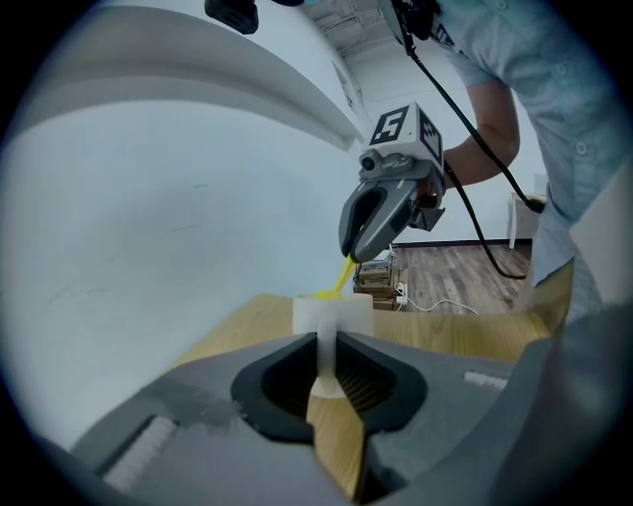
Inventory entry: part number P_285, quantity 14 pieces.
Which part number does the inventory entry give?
P_285
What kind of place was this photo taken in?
It was taken indoors, in a room with white walls and a wood-look floor.
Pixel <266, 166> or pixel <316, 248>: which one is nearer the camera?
Pixel <266, 166>
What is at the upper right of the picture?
It is a person wearing a light blue short-sleeved shirt.
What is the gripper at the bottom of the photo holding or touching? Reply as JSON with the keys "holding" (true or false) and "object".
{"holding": true, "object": "white object"}
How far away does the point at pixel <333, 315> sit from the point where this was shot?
11 cm
